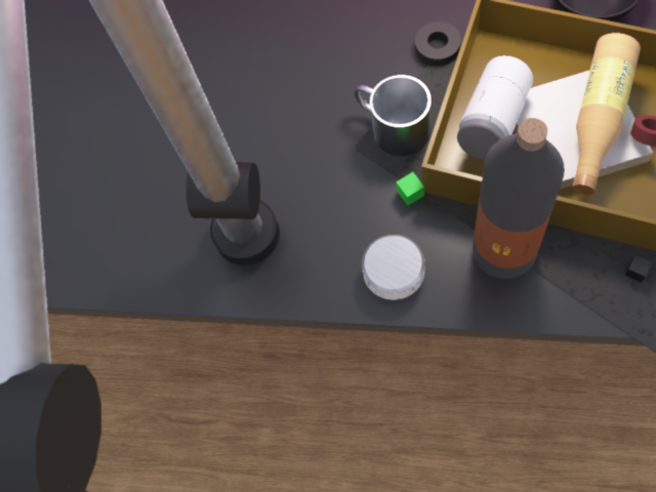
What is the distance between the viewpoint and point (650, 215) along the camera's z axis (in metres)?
1.063

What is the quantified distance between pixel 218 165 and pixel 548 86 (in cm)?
52.4

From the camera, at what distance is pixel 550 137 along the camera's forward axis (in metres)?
1.099

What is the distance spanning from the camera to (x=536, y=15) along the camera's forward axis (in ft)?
3.750

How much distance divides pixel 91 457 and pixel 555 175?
1.929 ft

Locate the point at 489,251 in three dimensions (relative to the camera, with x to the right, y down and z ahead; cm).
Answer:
(20.6, 0.7, 99.5)

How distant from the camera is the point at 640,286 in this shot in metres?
1.029

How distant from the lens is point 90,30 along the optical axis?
130.5 centimetres

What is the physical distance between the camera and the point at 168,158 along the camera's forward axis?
1.192 meters

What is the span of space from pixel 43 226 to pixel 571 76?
80.4 cm

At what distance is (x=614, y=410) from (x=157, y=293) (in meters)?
1.014

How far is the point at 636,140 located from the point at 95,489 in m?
1.277

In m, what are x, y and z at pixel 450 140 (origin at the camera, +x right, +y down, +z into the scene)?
(0.180, -0.154, 1.144)

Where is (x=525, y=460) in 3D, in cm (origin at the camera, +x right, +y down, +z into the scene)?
(40.5, 44.1, 159.3)

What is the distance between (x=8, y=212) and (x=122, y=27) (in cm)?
32.8

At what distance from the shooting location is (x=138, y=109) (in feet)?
4.046

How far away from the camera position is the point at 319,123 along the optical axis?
1187 millimetres

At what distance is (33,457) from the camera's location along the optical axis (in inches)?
14.00
